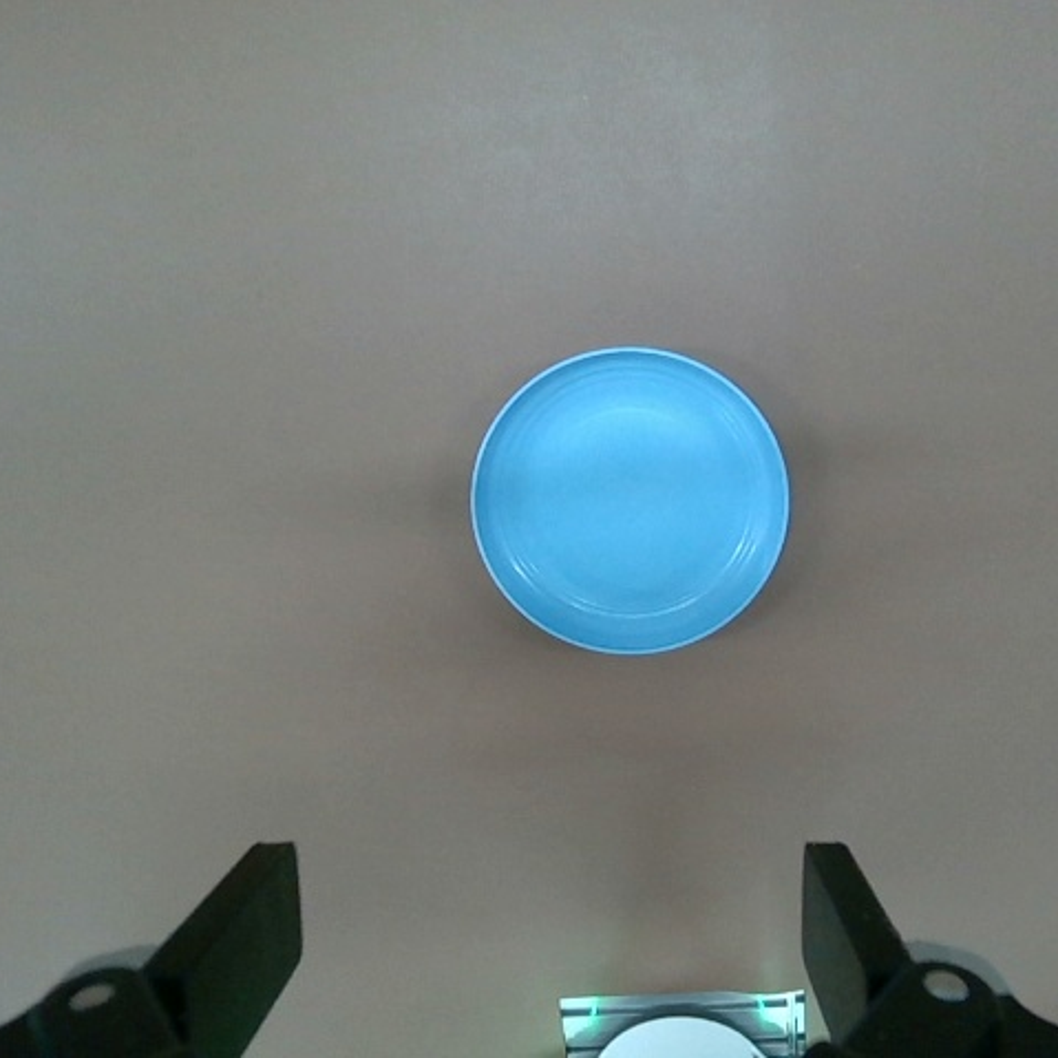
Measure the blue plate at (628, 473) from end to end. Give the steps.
Actual size ≈ 19.5 cm
Edges: (473, 500), (787, 500)
Size in pixels = 787 − 473 = 314 px
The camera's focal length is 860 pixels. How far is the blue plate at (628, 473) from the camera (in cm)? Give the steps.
Distance from the camera = focal length × actual size ÷ size in pixels = 860 × 19.5 ÷ 314 = 53.4 cm
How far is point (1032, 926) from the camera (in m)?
0.641
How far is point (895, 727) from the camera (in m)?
0.597
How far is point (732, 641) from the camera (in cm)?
58.2
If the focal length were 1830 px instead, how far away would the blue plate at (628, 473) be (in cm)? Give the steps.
Distance from the camera = focal length × actual size ÷ size in pixels = 1830 × 19.5 ÷ 314 = 113.6 cm
